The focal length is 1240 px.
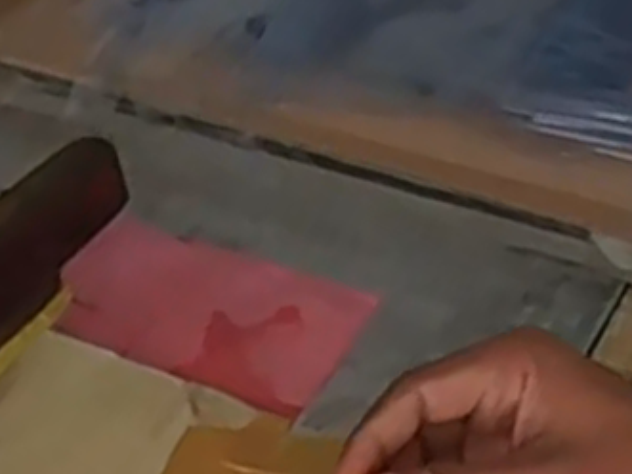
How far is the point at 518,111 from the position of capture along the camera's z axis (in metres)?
0.661

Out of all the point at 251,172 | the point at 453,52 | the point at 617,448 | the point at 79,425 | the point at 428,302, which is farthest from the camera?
the point at 453,52

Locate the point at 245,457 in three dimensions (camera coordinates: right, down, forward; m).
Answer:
(-0.028, 0.088, 0.493)

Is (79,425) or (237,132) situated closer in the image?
(79,425)

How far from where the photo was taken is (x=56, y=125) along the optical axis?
0.700 meters

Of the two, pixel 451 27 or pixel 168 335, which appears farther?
pixel 451 27

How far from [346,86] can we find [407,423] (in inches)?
13.03

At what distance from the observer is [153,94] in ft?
2.371

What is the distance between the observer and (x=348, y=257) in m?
0.586

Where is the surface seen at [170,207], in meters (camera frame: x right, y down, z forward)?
(-0.073, -0.015, 0.629)

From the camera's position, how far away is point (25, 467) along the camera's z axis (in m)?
0.495

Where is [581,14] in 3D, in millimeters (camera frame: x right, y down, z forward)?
(158, -132, 731)

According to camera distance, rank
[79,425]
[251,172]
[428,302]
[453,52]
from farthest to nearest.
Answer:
[453,52] > [251,172] > [428,302] > [79,425]

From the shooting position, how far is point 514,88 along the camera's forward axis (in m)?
0.674

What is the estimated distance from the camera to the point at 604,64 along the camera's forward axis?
0.686 m

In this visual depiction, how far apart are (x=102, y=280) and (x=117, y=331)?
0.104 feet

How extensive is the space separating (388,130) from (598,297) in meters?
0.163

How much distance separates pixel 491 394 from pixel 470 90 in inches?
11.67

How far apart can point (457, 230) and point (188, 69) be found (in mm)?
229

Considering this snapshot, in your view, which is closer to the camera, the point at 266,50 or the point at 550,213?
the point at 550,213

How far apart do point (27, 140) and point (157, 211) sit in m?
0.108

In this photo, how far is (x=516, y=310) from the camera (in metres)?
0.559

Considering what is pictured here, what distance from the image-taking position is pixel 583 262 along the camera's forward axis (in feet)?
1.885
